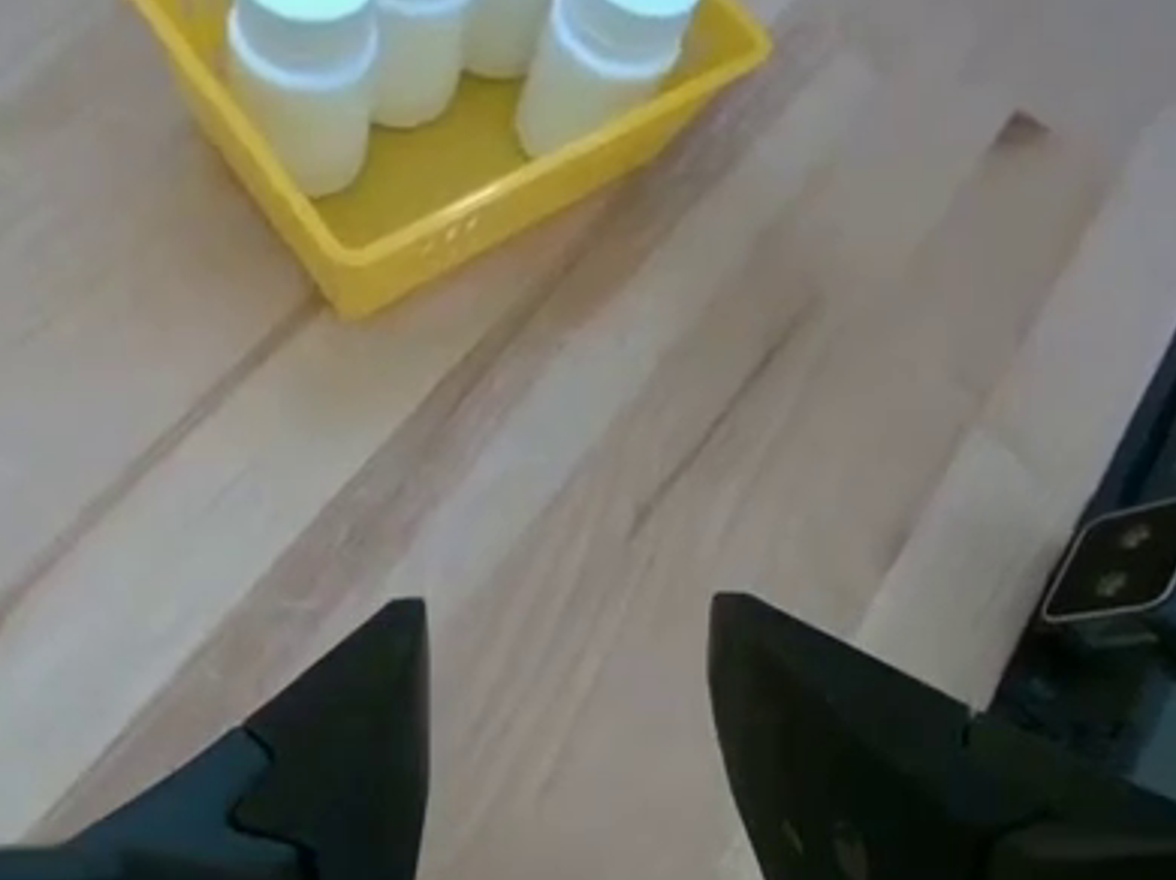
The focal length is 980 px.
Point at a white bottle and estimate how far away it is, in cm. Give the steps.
Pixel: (300, 67)
Endpoints: (227, 54), (375, 54)
Span in the image = 375 - 227 = 148 px
Physical span ≈ 3.8 cm
Distance = focal length × physical span / span in the image = 980 × 3.8 / 148 = 25.2 cm
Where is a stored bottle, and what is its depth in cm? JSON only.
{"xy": [426, 43], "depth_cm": 28.2}
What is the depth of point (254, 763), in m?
0.068
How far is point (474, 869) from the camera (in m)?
0.244
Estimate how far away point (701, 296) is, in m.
0.317
